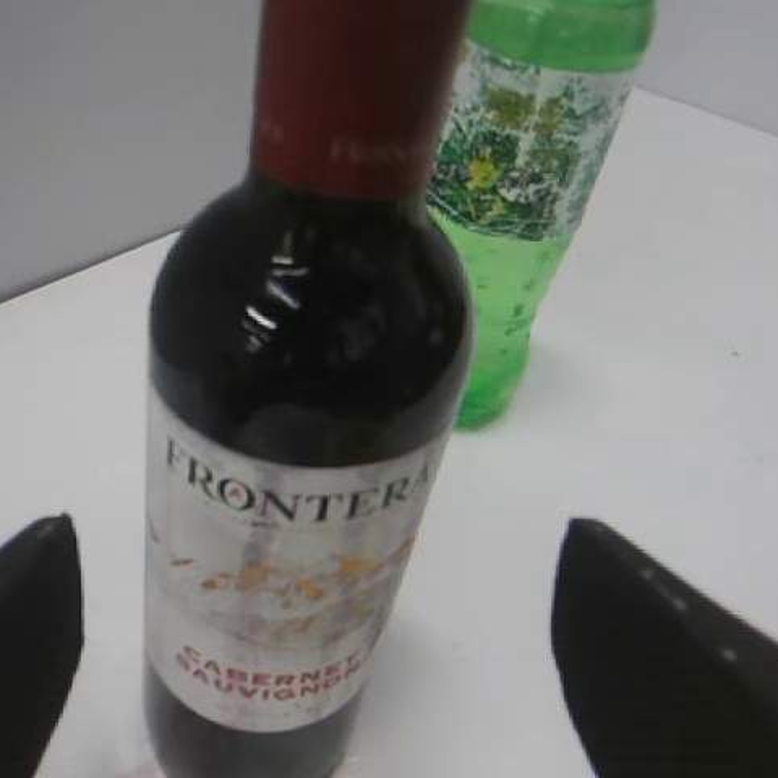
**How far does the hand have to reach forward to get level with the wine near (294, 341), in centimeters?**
That'd be 1.1 cm.

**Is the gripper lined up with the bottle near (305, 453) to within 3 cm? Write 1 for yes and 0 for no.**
1

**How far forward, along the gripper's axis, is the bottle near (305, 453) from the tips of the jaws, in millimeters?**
I'd say 10 mm.

